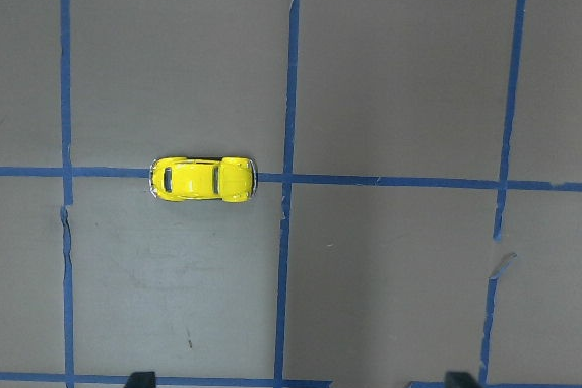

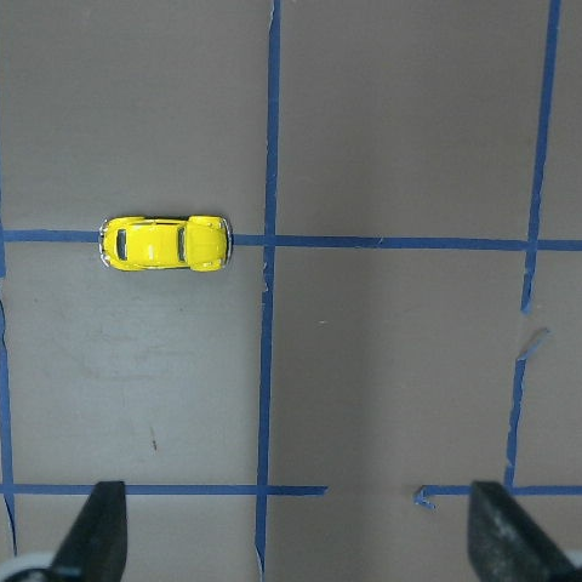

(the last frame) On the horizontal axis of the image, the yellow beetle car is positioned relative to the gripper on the left.
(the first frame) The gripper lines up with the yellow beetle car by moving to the left.
